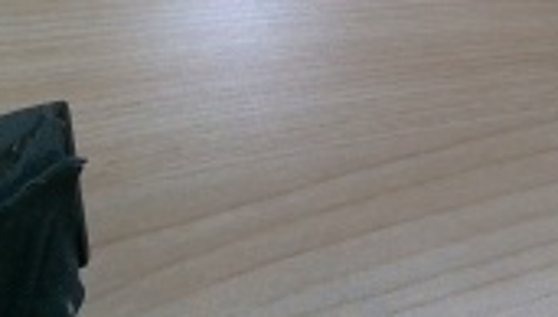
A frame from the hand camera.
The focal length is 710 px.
> What distance is the spot at pixel (x=197, y=276) from the camera at?
Maybe 13.9 cm.
> Please tell me whether the spot at pixel (x=429, y=96) or the spot at pixel (x=292, y=194) is farther from the camera.
That would be the spot at pixel (x=429, y=96).
> depth check: the spot at pixel (x=66, y=263) beyond the spot at pixel (x=386, y=53)? Answer yes or no.
no
